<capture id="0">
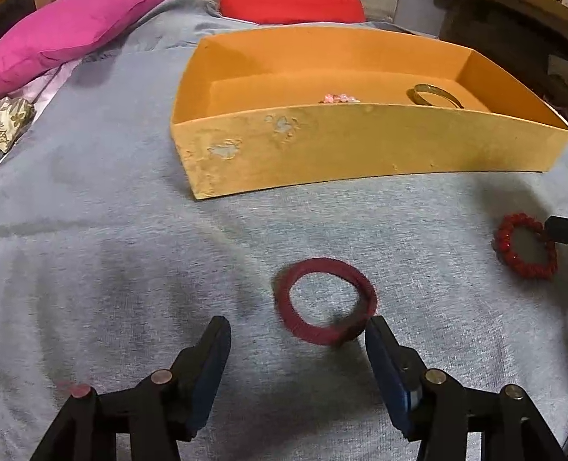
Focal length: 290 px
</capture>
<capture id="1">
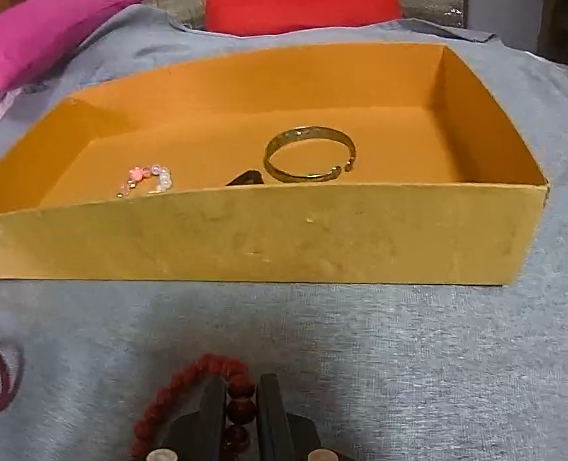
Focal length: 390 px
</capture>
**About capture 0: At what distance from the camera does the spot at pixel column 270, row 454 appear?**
0.097 m

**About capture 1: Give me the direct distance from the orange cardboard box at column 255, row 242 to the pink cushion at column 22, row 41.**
0.542 m

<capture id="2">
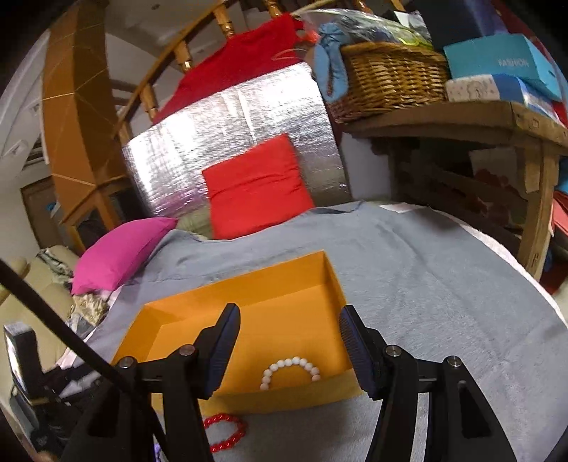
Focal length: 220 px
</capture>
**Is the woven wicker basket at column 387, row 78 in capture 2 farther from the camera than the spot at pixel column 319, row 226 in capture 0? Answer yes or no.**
yes

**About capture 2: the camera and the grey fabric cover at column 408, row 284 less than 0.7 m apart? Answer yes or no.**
yes

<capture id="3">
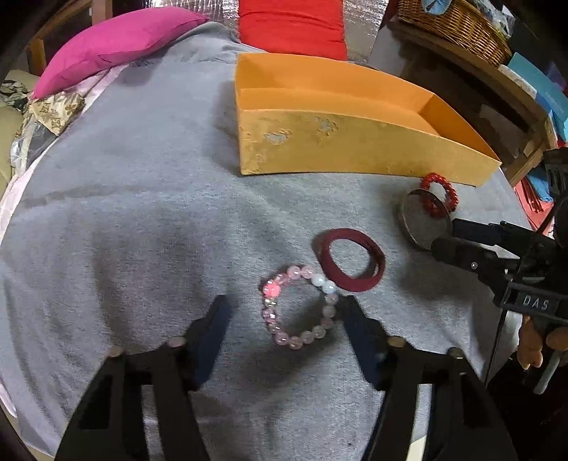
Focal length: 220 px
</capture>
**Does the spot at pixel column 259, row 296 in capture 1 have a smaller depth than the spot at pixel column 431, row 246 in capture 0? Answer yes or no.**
no

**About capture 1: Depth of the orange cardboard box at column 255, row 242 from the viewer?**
0.175 m

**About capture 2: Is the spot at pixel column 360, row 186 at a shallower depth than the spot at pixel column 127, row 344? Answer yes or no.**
no

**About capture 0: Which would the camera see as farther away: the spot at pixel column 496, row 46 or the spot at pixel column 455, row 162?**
the spot at pixel column 496, row 46

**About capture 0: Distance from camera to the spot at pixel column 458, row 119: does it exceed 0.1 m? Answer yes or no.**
yes

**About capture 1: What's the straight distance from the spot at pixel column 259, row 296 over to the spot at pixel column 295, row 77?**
0.205 m

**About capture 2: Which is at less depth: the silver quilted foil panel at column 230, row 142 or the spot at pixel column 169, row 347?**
the spot at pixel column 169, row 347

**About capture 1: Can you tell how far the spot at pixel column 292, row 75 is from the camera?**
0.310 m

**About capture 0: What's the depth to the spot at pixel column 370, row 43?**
0.278 m

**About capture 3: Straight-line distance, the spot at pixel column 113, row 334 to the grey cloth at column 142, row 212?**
0.093 m

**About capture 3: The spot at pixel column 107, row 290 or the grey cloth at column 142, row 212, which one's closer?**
the spot at pixel column 107, row 290

